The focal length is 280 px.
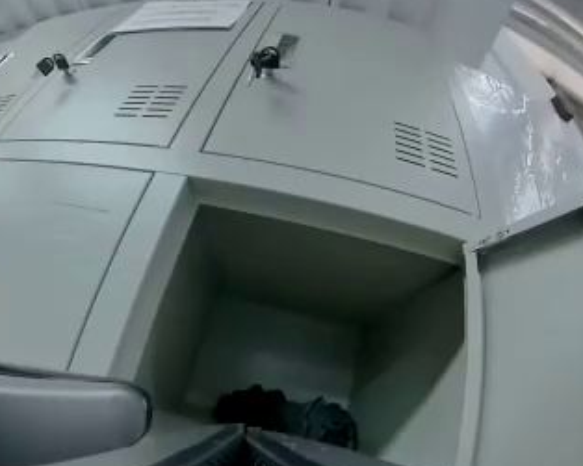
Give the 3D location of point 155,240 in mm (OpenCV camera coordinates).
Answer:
(-97, 3, 187)

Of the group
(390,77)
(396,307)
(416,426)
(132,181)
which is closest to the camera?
(132,181)

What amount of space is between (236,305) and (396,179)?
42.5 centimetres

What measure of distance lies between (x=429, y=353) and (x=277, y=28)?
18.84 inches

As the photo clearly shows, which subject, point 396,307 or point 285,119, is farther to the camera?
point 396,307

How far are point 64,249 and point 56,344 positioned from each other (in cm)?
7.4

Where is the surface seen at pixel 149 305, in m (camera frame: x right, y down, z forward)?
(-0.098, 0.049, 0.174)

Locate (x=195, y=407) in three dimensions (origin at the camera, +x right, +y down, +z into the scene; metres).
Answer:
(-0.174, 0.327, 0.441)

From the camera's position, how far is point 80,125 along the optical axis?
0.247 m

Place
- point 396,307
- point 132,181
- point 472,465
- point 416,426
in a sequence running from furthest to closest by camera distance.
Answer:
point 396,307 > point 416,426 > point 132,181 > point 472,465

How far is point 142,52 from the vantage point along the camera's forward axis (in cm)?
33.0

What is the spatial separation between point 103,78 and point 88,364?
0.343 meters

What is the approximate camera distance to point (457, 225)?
0.751 ft

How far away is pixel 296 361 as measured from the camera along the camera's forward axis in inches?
20.51

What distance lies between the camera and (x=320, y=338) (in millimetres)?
549

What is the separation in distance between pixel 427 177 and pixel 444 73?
9.40 inches

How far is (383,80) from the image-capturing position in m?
0.331

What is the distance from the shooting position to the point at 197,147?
0.237m

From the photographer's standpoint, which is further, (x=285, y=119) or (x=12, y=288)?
(x=285, y=119)

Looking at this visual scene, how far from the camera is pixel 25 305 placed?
147mm

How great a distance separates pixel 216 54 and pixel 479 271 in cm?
37.0

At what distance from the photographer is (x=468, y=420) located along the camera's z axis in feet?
0.495

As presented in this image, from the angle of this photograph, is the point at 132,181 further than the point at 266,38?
No
